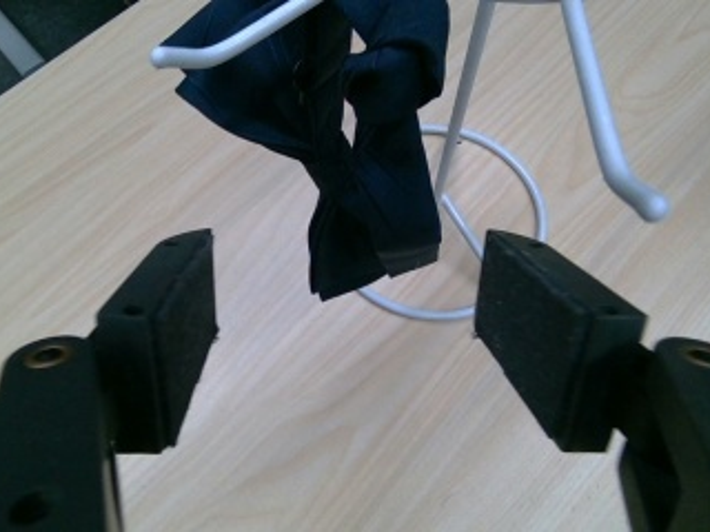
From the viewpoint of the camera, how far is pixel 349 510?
0.807ft

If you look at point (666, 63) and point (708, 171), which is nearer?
point (708, 171)

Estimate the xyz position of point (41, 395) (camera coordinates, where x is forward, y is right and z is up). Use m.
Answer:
(0.059, -0.041, -0.017)

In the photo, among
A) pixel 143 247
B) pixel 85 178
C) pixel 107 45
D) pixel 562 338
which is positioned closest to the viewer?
pixel 562 338

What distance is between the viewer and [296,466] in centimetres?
25.4

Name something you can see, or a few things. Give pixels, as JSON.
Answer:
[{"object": "cloth", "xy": [358, 142]}]

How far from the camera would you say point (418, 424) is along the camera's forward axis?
0.862ft

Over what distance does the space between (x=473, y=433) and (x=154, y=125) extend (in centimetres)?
29.5

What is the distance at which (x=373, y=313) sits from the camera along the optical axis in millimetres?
286

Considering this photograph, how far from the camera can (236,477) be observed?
0.251 metres

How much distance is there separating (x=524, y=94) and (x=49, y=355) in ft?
1.166

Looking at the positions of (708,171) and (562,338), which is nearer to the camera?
(562,338)

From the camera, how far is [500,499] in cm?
24.9

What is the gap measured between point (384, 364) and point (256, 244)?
10.9 cm

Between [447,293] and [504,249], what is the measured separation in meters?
0.196

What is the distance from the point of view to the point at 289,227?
309mm

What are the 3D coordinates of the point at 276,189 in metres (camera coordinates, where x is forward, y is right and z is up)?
(0.319, -0.053, 0.051)

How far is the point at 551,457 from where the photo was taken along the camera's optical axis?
0.845 ft
